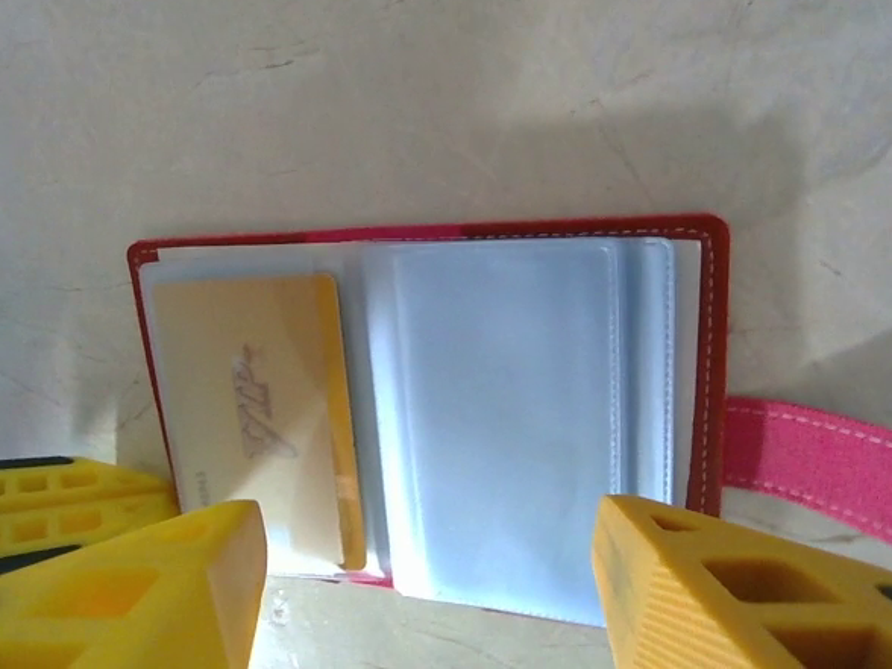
With respect to the gripper tips, the lateral displacement of the yellow card @ x=251, y=366 is 4.8 cm to the left.
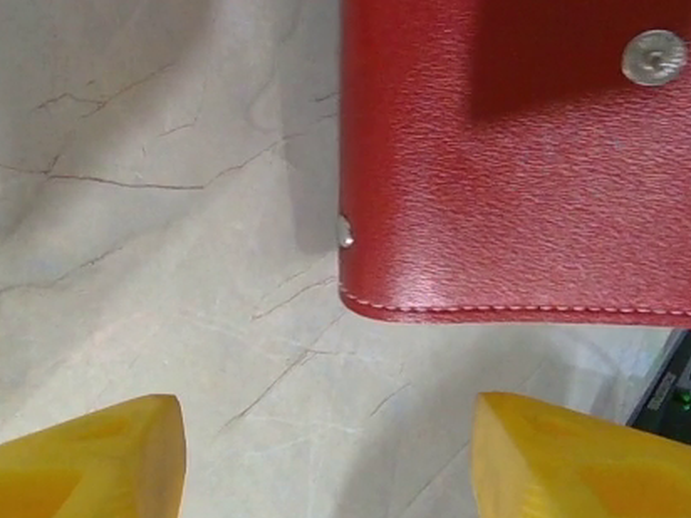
With respect to the gripper tips, the lateral displacement of the red folding card holder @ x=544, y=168 is 3.8 cm to the right.
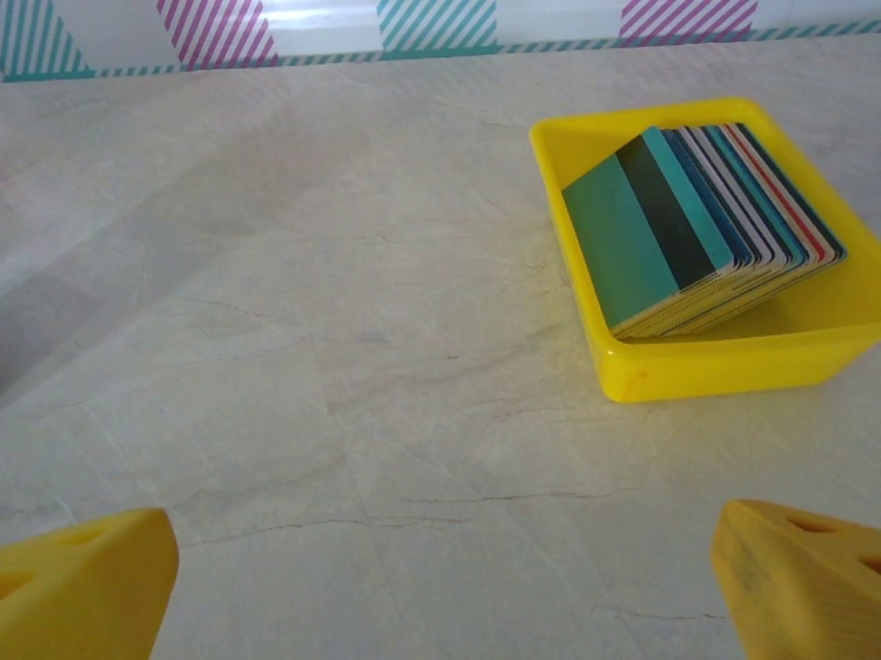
With respect to the gripper tips, the lateral displacement of the yellow plastic tray @ x=803, y=336 is 10.9 cm to the right.
